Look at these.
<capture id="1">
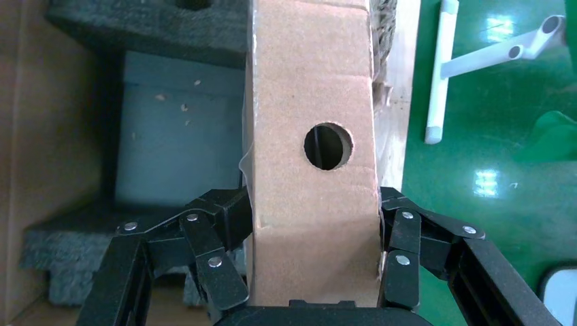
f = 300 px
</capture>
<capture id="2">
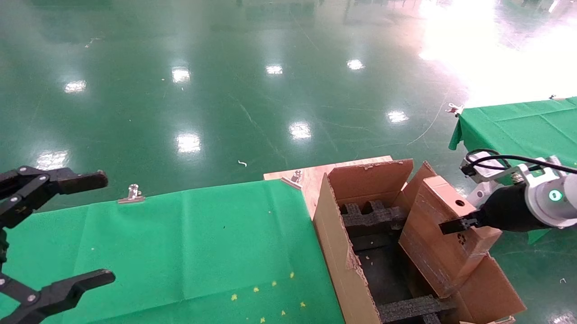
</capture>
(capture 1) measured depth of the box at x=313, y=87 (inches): 5
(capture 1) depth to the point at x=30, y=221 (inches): 11
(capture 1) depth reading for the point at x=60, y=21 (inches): 12
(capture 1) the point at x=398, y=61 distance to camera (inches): 17
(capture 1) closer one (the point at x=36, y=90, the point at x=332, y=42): point at x=332, y=42
